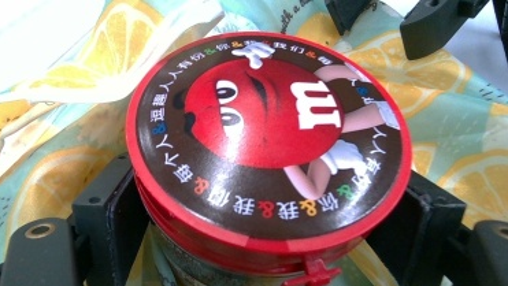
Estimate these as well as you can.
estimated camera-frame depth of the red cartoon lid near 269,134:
0.066 m
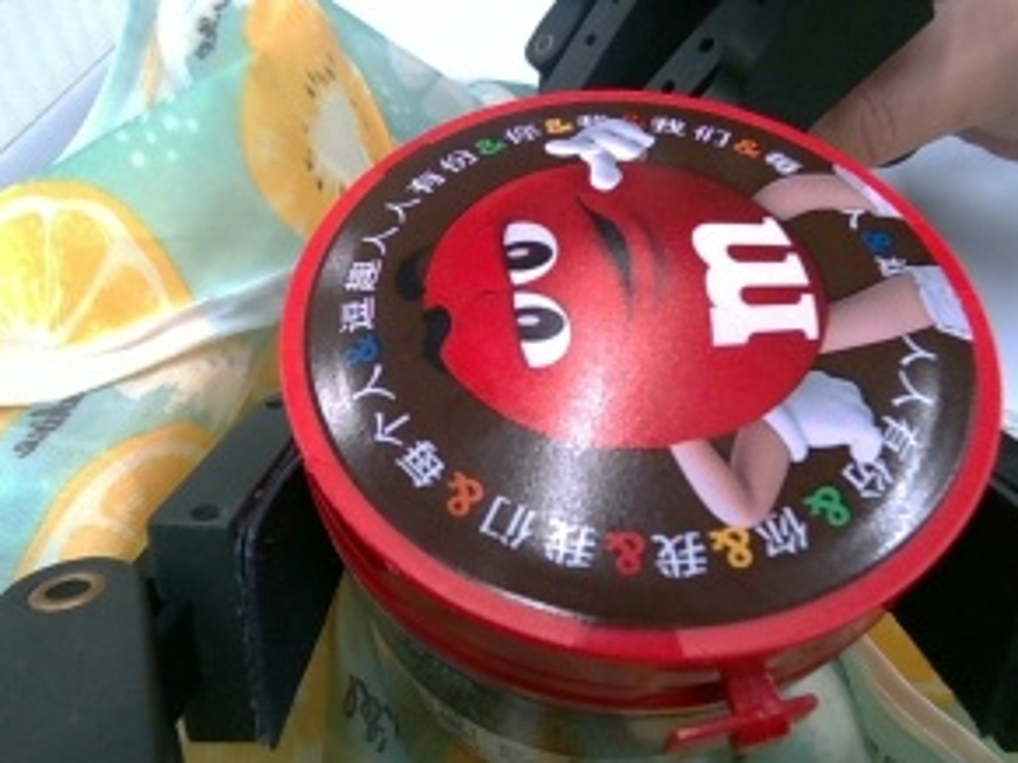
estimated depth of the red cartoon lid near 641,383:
0.068 m
